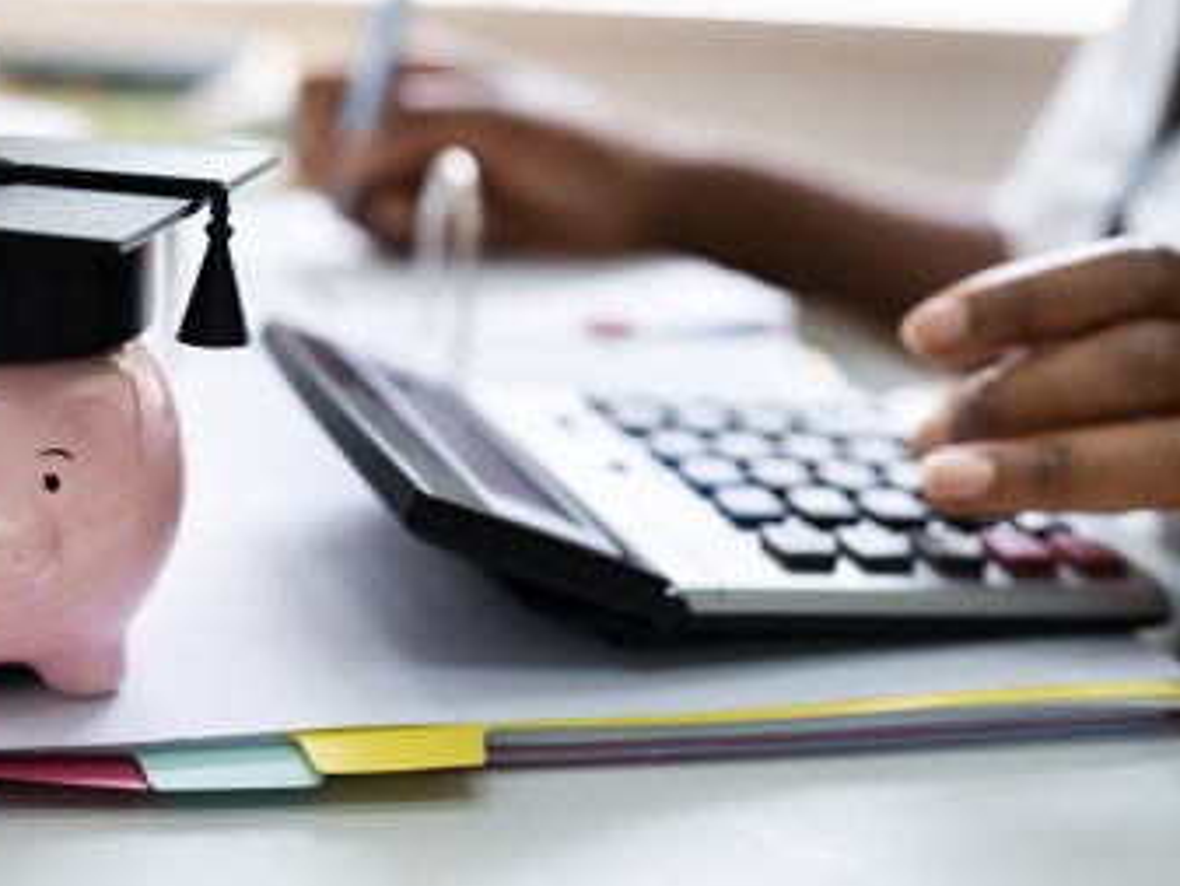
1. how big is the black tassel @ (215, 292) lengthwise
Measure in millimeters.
27 mm
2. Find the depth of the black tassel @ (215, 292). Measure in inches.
16.1 in
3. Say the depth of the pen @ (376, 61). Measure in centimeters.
77.4 cm
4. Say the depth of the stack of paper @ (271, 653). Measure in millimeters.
449 mm
